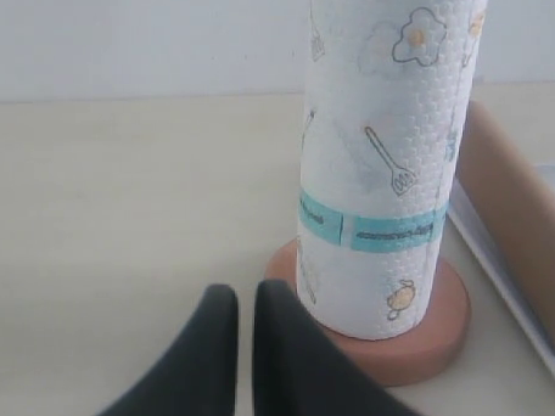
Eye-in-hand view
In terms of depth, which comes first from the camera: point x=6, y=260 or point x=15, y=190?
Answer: Point x=6, y=260
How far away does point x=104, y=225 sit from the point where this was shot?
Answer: Approximately 0.464 m
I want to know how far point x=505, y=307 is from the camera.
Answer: Approximately 0.404 m
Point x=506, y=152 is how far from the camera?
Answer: Approximately 0.451 m
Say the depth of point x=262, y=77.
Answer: Approximately 0.671 m
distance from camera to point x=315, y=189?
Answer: Approximately 0.292 m
